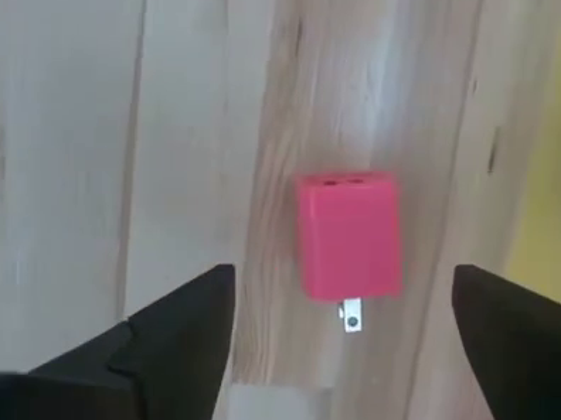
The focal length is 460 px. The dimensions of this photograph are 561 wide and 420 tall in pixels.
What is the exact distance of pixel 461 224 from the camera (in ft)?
0.61

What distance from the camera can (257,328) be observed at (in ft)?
0.61

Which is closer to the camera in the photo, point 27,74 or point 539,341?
point 539,341

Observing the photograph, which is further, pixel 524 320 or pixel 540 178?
pixel 540 178

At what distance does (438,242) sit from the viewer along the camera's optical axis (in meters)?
0.19

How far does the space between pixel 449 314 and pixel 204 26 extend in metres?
0.15

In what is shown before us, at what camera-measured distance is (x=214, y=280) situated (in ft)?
0.31

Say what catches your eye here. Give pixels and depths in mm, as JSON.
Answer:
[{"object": "pink charger", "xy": [350, 236], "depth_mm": 148}]

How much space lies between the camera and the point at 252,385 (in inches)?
7.58

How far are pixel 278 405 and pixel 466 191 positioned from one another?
119mm

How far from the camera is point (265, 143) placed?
0.566ft

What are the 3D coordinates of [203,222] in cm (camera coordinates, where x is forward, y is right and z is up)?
(17.7, -2.9, -0.5)

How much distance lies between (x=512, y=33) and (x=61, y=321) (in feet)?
0.68

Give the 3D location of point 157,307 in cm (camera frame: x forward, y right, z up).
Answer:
(8.2, -2.1, -1.7)

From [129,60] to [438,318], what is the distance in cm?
15.9

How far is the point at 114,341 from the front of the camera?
6.9 cm

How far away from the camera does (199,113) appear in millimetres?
169

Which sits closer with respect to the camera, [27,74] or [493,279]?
[493,279]
